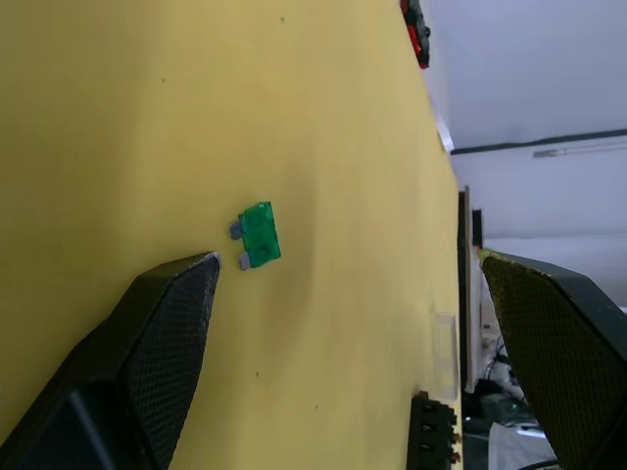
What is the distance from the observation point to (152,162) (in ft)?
0.296

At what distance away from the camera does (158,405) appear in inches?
2.59

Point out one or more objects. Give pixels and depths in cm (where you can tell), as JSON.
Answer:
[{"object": "faint clear cover", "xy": [445, 343]}, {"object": "teal fuse", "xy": [259, 235], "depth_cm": 11.8}]

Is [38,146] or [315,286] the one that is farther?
[315,286]

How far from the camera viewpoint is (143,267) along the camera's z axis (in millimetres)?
83

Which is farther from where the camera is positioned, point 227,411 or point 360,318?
point 360,318

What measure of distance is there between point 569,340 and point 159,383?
71 millimetres

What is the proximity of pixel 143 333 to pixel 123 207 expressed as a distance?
0.101ft

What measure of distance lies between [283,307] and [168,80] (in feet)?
0.262

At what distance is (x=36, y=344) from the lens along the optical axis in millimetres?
64

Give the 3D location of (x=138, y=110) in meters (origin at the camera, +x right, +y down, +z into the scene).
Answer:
(-0.040, -0.029, 0.088)

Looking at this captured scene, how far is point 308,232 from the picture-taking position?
0.157 m

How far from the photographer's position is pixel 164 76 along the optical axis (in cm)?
9.4

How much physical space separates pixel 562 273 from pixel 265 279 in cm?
8.4

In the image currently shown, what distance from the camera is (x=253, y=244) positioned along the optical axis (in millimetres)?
118

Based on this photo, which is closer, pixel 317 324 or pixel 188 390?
pixel 188 390

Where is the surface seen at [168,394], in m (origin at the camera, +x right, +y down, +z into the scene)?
(-0.026, 0.029, 0.069)

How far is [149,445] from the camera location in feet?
0.205
